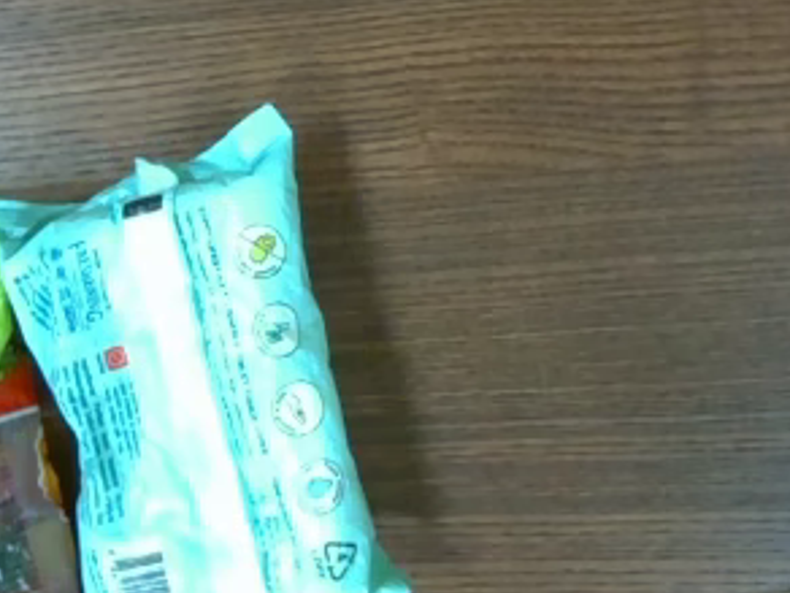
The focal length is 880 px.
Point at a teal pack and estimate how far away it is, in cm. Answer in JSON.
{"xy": [155, 274], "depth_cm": 20.7}
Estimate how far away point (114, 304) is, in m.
0.21
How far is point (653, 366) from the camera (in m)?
0.23
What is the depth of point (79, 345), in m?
0.21
